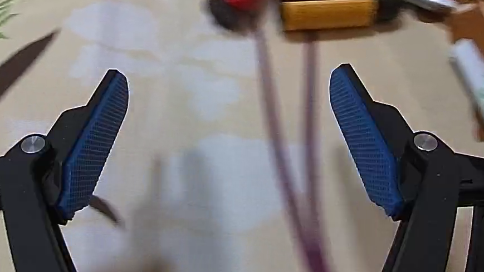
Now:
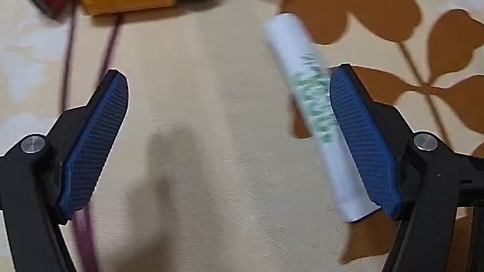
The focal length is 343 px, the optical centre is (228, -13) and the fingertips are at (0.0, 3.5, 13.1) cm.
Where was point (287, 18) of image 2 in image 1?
[467, 43]
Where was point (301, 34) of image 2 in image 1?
[479, 57]
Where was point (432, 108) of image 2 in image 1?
out of view
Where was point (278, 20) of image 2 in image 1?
[461, 45]
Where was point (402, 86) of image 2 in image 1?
out of view
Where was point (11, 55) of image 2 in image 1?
[186, 67]
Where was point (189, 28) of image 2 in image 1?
[382, 48]
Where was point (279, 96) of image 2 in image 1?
[463, 108]
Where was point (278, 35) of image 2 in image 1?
[462, 57]
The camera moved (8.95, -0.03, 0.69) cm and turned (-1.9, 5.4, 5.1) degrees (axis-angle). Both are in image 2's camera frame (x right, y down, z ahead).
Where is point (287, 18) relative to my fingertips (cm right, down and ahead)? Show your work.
In image 1: (467, 43)
Lens distortion: too large to triangulate
Estimated depth ≈ 15.6 cm
Right of the camera = (x − centre x) × depth ÷ focal length = (287 − 228) × 15.6 ÷ 343 = 2.7 cm
Down from the camera = (y − centre y) × depth ÷ focal length = (18 − (-13)) × 15.6 ÷ 343 = 1.4 cm
From the fingertips = (right, down, depth) − fingertips = (2.7, 1.4, 15.6) − (0.0, 3.5, 13.1) = (2.7, -2.1, 2.5) cm
Between the fingers? no
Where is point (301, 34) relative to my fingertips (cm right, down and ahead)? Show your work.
In image 1: (479, 57)
Lens distortion: too large to triangulate
Estimated depth ≈ 15.0 cm
Right of the camera = (x − centre x) × depth ÷ focal length = (301 − 228) × 15.0 ÷ 343 = 3.2 cm
Down from the camera = (y − centre y) × depth ÷ focal length = (34 − (-13)) × 15.0 ÷ 343 = 2.1 cm
From the fingertips = (right, down, depth) − fingertips = (3.2, 2.1, 15.0) − (0.0, 3.5, 13.1) = (3.2, -1.4, 1.9) cm
Between the fingers? no
